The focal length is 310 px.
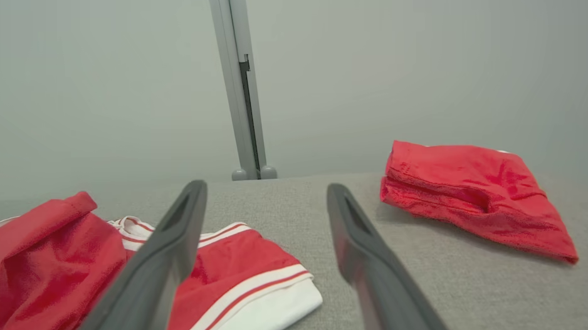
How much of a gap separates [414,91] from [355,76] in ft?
0.40

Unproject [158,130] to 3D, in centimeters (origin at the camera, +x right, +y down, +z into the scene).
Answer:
(-31.5, -8.1, 69.3)

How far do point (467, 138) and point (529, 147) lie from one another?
13.6 cm

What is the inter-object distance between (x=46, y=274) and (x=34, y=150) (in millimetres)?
725

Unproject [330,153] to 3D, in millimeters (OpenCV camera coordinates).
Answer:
(81, -27, 717)

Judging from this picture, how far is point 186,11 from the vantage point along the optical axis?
1.926 feet

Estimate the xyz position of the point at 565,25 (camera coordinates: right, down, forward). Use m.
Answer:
(0.496, -0.256, 0.584)

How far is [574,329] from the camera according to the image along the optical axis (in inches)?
7.90

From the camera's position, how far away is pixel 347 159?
0.72 metres

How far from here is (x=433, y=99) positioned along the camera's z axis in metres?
0.66

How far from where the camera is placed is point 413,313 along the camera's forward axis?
0.07m

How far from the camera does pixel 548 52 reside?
0.61 m

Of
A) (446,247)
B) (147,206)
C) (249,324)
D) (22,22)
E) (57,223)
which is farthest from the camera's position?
(22,22)

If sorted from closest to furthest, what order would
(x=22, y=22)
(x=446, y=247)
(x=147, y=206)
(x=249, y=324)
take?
(x=249, y=324), (x=446, y=247), (x=147, y=206), (x=22, y=22)

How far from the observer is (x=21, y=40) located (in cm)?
61.1

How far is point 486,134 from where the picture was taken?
2.239ft

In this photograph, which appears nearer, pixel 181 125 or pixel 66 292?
pixel 66 292

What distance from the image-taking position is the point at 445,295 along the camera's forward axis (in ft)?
0.76

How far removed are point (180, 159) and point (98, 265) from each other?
531mm

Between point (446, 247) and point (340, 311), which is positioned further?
point (446, 247)

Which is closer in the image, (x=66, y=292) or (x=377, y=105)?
(x=66, y=292)

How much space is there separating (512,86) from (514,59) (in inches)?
2.06

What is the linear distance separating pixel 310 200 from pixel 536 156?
611 millimetres
